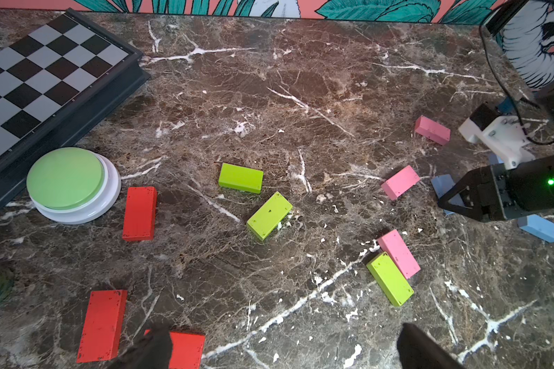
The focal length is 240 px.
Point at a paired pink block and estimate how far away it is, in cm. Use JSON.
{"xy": [427, 128], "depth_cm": 42.8}
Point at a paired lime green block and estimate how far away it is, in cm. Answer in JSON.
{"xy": [388, 275], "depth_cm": 31.2}
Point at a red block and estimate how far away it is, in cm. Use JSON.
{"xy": [99, 344], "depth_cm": 23.0}
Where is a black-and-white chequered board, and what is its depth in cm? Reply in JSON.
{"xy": [15, 89], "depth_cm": 28.1}
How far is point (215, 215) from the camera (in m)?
0.312
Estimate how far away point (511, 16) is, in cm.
60.9
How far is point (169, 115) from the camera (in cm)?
35.3
